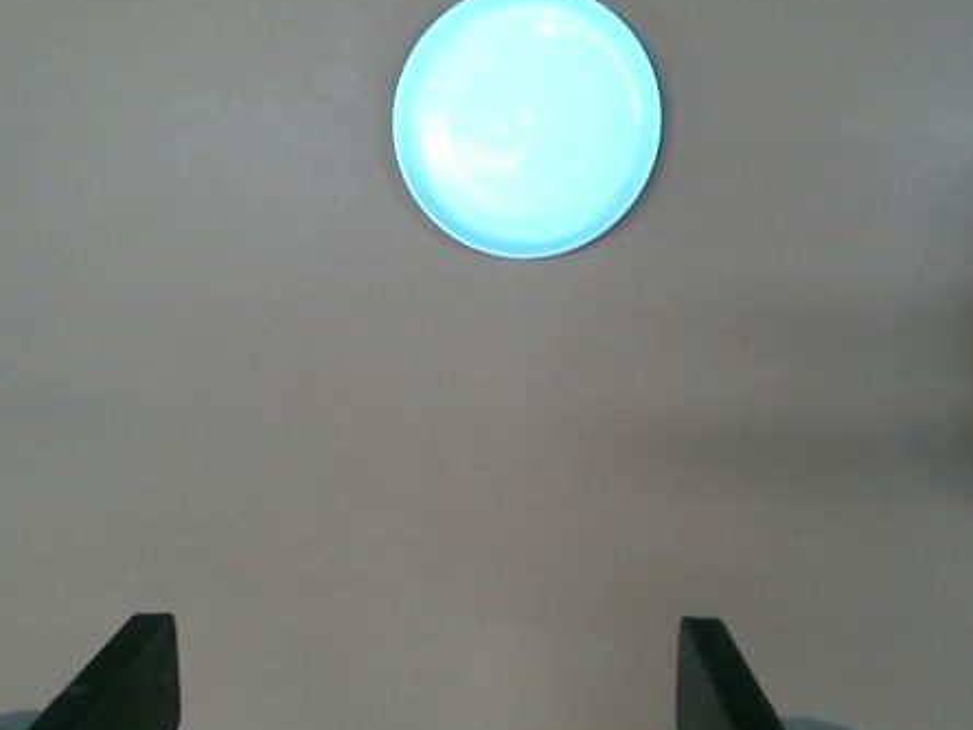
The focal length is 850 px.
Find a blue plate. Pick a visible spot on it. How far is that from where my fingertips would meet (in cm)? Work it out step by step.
Where the fingertips would meet: at (426, 665), depth ≈ 16.4 cm
Blue plate: at (529, 106), depth ≈ 59.7 cm
Forward = object depth - fingertip depth = 59.7 - 16.4 = 43.3 cm
Right of the fingertips ≈ 4.5 cm
Down from the fingertips ≈ -23.0 cm
Total distance = √(forward² + right² + down²) = √(43.3² + 4.5² + (-23.0)²) = 49.2 cm
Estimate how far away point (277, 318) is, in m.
0.649
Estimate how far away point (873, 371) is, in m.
0.600
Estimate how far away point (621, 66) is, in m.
0.581
